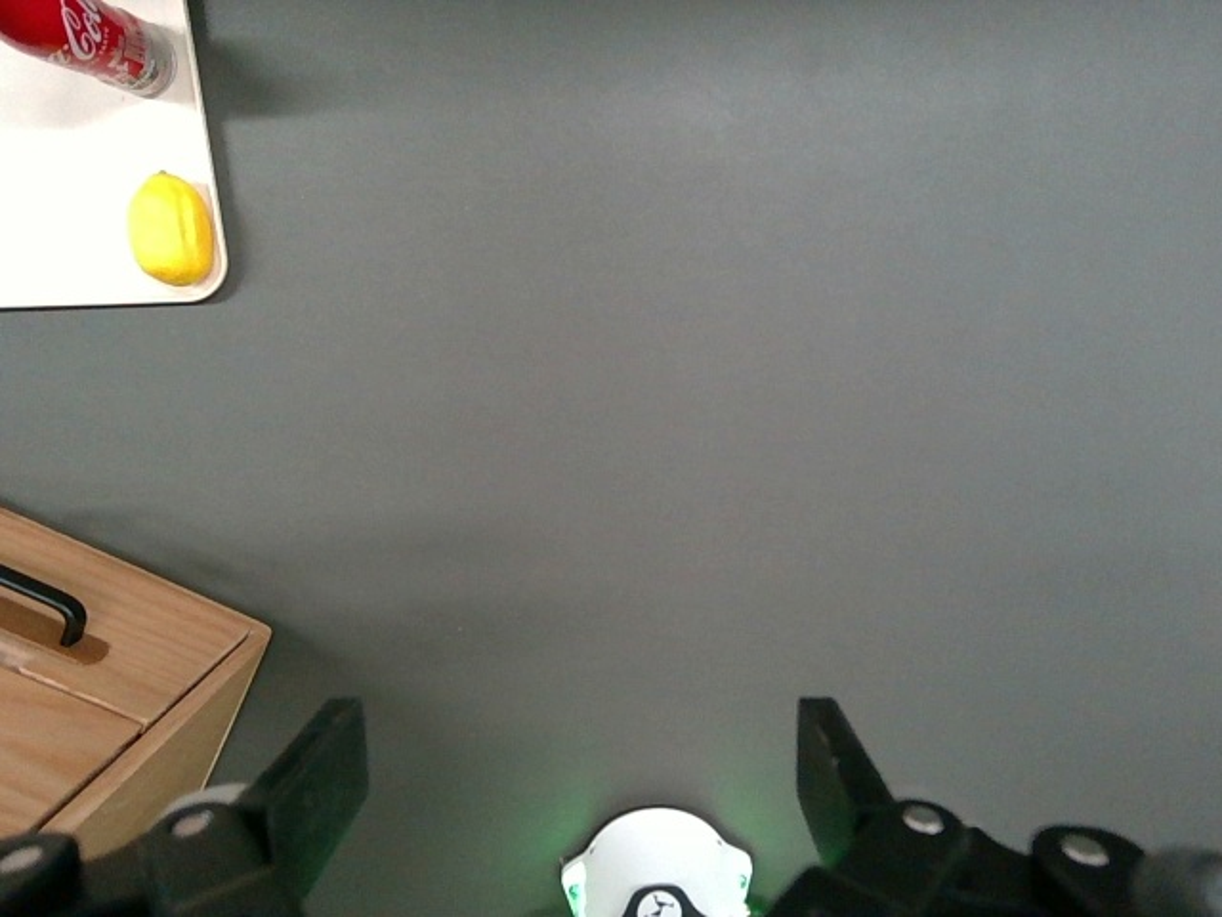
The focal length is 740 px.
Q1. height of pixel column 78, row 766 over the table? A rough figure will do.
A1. 230 millimetres

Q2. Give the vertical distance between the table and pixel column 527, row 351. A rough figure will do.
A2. 0 millimetres

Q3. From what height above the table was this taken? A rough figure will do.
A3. 639 millimetres

